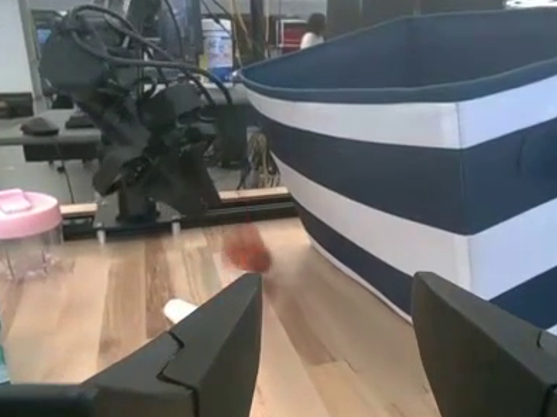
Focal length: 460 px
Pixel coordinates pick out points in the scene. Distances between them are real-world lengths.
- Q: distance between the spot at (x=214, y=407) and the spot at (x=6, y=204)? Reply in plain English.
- The spot at (x=214, y=407) and the spot at (x=6, y=204) sit about 60 cm from each other.
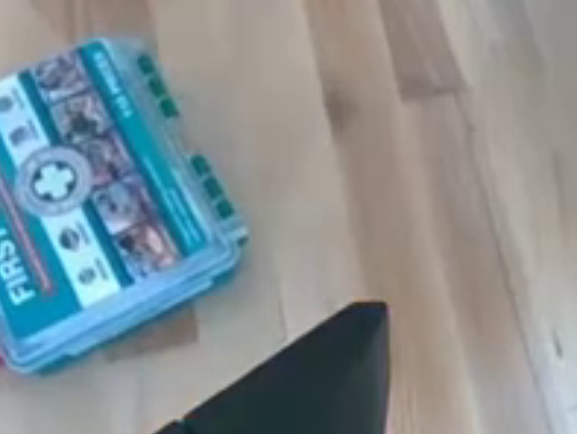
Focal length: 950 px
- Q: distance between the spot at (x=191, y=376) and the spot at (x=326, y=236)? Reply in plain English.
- The spot at (x=191, y=376) and the spot at (x=326, y=236) sit about 10 cm from each other.
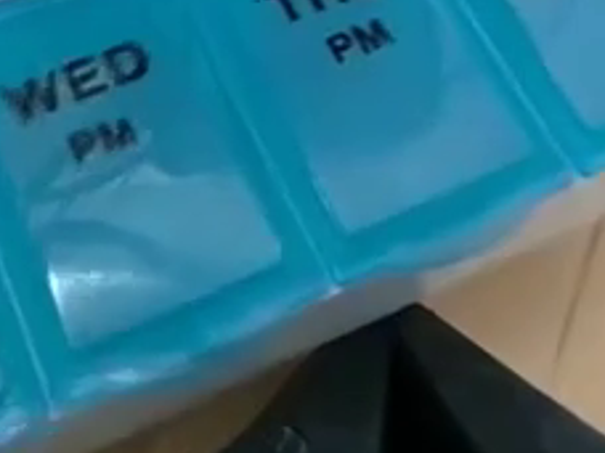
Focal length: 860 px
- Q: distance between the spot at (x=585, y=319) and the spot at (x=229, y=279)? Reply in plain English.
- The spot at (x=585, y=319) and the spot at (x=229, y=279) sit about 6 cm from each other.
